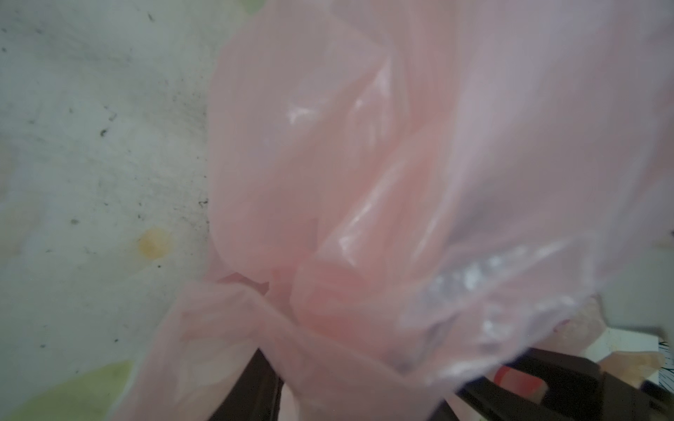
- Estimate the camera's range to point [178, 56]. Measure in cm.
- about 11.6 centimeters
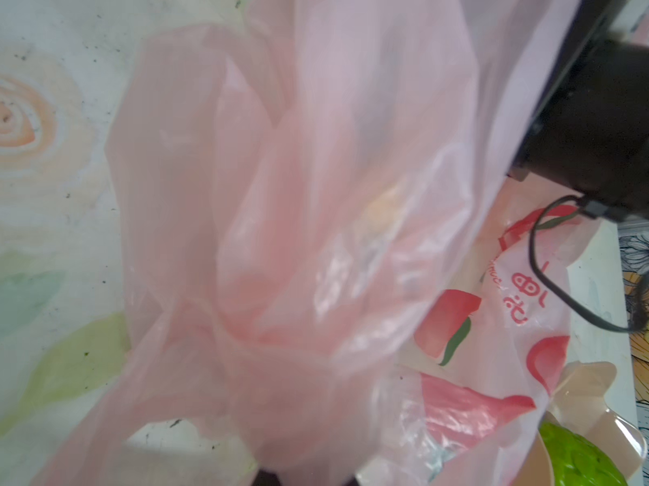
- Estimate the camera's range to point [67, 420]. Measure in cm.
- about 10.8 centimeters
